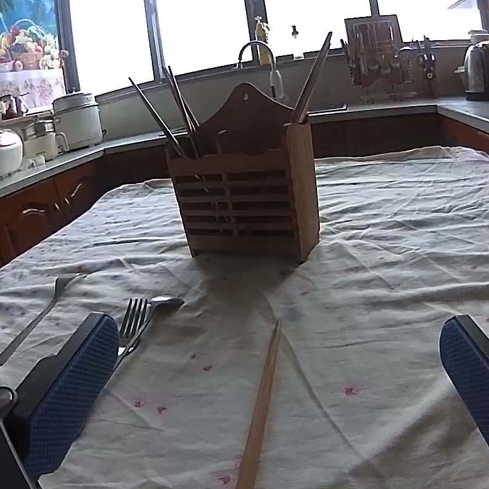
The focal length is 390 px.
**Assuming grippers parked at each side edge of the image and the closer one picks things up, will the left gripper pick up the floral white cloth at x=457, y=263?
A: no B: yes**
A

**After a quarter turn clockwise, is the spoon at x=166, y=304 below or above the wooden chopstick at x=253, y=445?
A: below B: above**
B

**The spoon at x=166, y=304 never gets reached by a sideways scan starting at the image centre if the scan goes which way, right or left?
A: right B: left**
A

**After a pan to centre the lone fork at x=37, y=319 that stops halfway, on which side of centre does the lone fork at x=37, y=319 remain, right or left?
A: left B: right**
A

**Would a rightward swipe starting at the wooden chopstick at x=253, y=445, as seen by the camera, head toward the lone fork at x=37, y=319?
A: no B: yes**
A

